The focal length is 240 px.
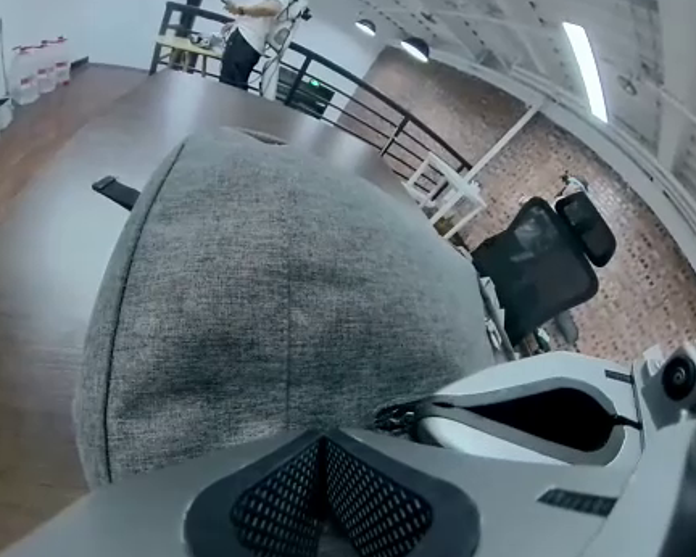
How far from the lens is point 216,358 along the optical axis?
0.269 ft

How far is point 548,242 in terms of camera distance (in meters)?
0.945

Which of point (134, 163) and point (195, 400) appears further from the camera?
point (134, 163)

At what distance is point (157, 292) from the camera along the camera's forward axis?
0.273ft

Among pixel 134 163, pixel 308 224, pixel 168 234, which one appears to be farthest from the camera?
pixel 134 163

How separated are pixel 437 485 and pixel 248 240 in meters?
0.116

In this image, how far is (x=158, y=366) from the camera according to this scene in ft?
0.233

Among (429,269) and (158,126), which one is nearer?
(429,269)

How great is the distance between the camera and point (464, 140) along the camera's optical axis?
3822 millimetres

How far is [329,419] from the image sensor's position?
105mm

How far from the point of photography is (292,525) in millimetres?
61

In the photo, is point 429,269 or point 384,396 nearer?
point 384,396

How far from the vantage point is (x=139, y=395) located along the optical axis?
2.54 inches

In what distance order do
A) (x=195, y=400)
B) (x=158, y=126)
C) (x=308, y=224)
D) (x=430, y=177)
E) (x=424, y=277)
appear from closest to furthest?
1. (x=195, y=400)
2. (x=308, y=224)
3. (x=424, y=277)
4. (x=158, y=126)
5. (x=430, y=177)

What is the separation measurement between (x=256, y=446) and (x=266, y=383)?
0.026 metres

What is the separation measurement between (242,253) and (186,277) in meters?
0.027

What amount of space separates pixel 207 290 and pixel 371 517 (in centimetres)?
10.4

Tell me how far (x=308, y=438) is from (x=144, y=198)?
0.163 meters

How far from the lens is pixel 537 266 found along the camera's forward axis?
978mm

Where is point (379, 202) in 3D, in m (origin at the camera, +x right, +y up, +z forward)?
(0.023, 0.056, 0.178)

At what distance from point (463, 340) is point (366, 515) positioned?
0.128m

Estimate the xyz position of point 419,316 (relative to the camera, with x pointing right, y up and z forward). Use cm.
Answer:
(4.2, -2.2, 14.1)

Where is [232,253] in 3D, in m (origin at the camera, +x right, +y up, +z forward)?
(-0.051, 0.012, 0.101)
